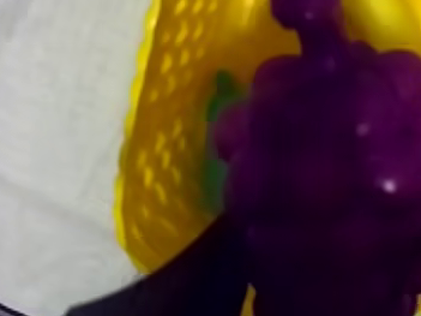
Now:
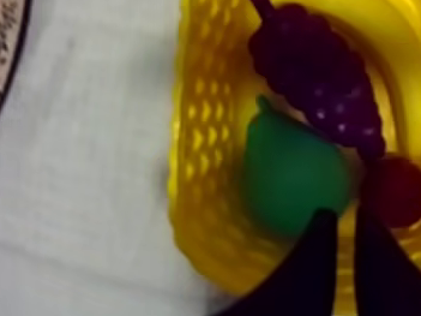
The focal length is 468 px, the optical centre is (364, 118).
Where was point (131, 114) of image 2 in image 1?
[97, 50]
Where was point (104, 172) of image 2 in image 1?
[62, 104]
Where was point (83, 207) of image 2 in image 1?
[37, 134]
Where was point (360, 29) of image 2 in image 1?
[361, 14]
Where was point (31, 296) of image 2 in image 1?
out of view
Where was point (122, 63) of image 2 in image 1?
out of view
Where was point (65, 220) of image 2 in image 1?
[18, 144]
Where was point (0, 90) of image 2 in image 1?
out of view
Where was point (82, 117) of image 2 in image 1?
[45, 42]
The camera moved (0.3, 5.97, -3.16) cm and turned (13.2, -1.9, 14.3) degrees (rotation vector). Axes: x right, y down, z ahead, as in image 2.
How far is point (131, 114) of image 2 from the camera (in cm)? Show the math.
Match in image 1: (97, 50)
Lens distortion: too large to triangulate
Estimated depth ≈ 28.6 cm
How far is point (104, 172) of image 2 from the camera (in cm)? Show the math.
Match in image 1: (62, 104)
Lens distortion: too large to triangulate
Estimated depth ≈ 28.2 cm
